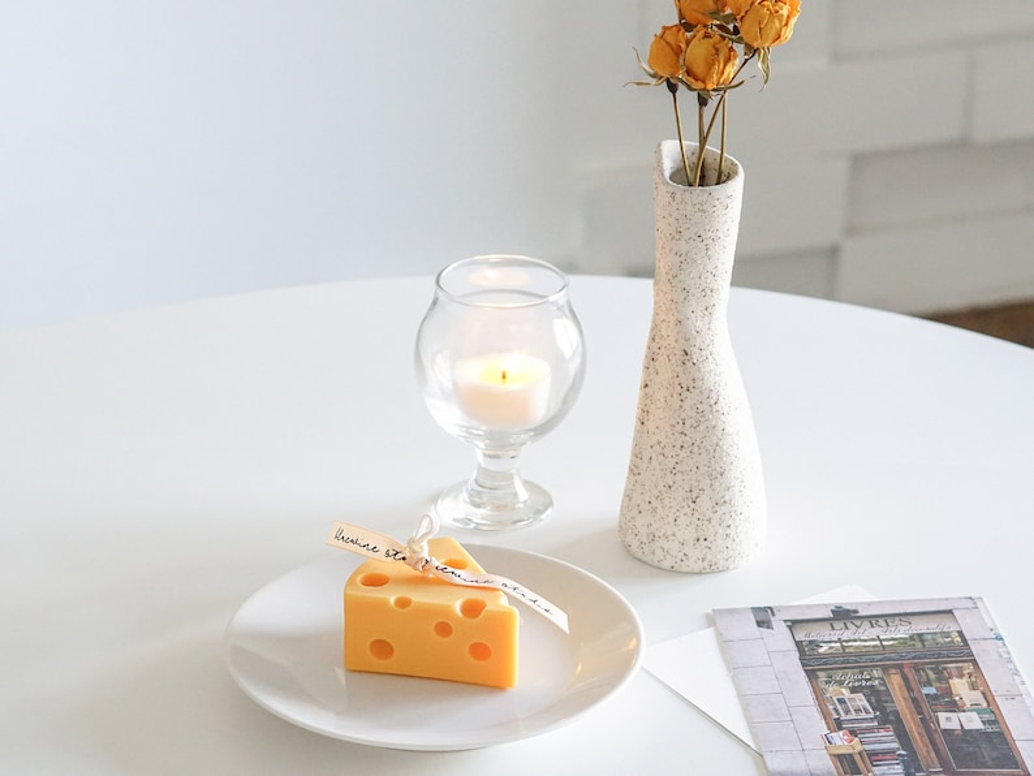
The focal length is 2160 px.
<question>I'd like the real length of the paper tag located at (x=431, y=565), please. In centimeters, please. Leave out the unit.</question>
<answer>9.1</answer>
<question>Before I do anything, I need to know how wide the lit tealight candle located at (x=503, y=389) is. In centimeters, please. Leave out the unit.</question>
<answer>3.8</answer>
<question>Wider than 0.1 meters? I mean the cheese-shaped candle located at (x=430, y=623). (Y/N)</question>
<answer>N</answer>
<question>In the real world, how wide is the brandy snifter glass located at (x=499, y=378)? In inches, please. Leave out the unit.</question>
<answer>2.6</answer>
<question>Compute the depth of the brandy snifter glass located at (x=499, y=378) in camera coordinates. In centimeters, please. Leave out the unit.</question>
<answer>86.5</answer>
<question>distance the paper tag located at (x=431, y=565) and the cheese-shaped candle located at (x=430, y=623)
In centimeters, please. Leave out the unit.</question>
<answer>2.3</answer>
